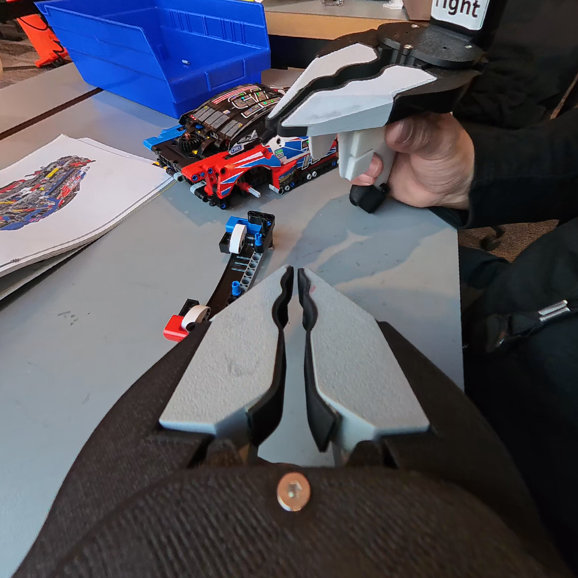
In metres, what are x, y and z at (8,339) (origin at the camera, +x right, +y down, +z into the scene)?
(-0.195, 0.036, 0.200)

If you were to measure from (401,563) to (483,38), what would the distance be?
0.29 meters

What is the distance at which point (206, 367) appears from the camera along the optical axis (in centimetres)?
7.9

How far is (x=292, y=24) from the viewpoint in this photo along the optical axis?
51.0 cm

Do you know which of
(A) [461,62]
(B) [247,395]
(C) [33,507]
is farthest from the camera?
(A) [461,62]

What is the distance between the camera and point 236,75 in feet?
1.47

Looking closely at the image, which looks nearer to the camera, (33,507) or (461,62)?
(33,507)

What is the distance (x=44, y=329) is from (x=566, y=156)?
0.45 m

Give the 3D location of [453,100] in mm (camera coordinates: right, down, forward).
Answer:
(98, -112, 168)

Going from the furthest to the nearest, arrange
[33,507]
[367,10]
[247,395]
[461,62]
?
[367,10], [461,62], [33,507], [247,395]

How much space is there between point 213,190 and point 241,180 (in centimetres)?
3.4

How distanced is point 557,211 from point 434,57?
8.39 inches

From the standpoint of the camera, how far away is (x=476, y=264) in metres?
0.35

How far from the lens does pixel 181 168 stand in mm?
252

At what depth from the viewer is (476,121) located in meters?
0.87

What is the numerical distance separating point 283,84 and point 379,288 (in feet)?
1.57

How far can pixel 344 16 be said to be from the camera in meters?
0.48

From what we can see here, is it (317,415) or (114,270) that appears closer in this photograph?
(317,415)

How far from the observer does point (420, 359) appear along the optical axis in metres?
0.08

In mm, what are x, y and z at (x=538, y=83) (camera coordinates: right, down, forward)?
(783, -641, 874)

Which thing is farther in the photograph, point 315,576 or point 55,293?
point 55,293

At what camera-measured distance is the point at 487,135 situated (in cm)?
25.1

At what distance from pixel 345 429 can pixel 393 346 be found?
0.03m
